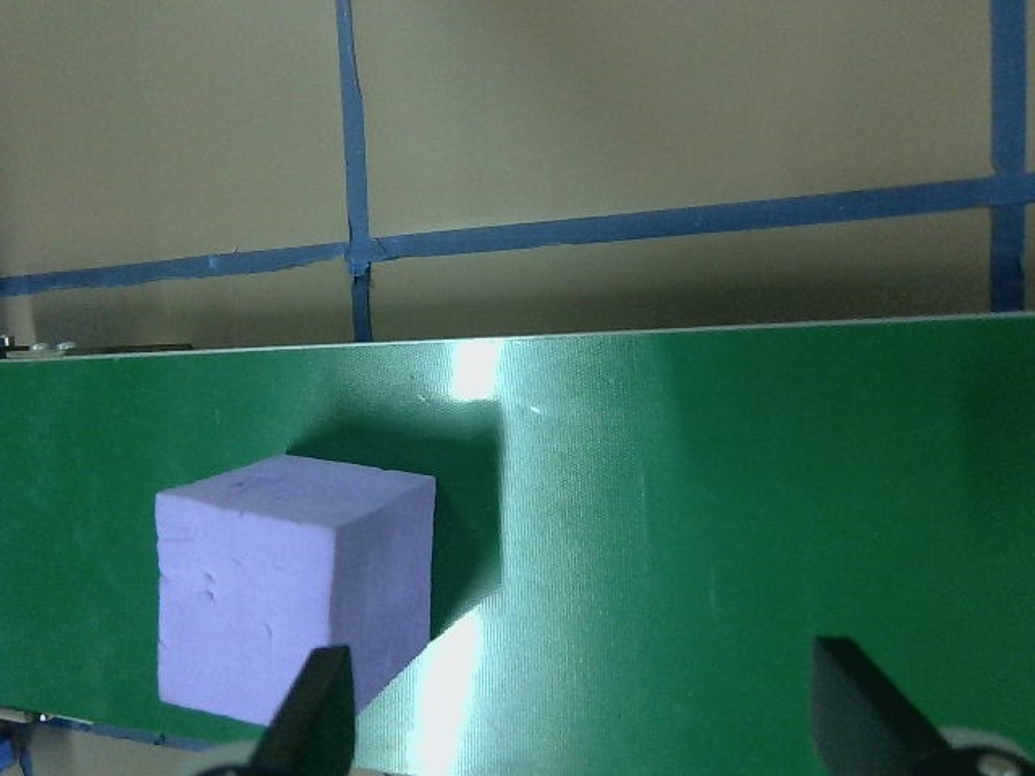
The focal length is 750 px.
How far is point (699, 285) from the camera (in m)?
0.28
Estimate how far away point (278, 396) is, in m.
0.26
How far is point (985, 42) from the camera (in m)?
0.24
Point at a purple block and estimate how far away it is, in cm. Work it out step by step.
Location: (288, 553)
Edges: (160, 590), (429, 590)
Span in pixels = 429 - 160 = 269 px
Real span ≈ 8.0 cm
Depth = focal length · real span / span in pixels = 750 · 8.0 / 269 = 22.3 cm
